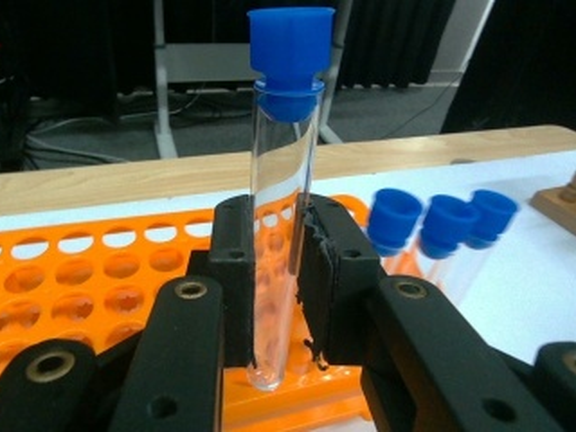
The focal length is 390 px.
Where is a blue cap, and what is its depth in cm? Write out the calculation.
Location: (396, 207)
Edge pixels: (370, 213), (411, 232)
Span in pixels = sqrt((411 - 370)^2 + (232 - 213)^2) = 45 px
True span: about 1.4 cm
Distance from the camera = focal length * true span / span in pixels = 390 * 1.4 / 45 = 12.1 cm
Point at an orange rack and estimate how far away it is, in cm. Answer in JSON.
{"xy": [24, 287], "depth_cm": 19.5}
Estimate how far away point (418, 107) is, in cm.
219.5
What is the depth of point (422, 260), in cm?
14.7
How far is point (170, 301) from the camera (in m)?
0.07
